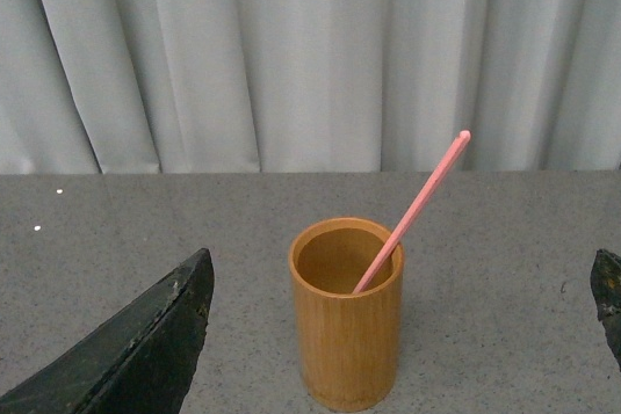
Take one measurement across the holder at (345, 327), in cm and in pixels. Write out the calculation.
True size: about 7.2 cm
Opposite edges: (296, 314), (399, 314)
Size in pixels = 399 - 296 = 103 px
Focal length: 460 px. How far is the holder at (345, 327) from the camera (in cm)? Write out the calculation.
Distance = focal length * true size / size in pixels = 460 * 7.2 / 103 = 32.2 cm
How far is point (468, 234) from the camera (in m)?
0.54
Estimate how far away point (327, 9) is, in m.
0.54
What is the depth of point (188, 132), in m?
0.61
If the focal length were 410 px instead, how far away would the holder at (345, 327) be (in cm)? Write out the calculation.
Distance = focal length * true size / size in pixels = 410 * 7.2 / 103 = 28.7 cm
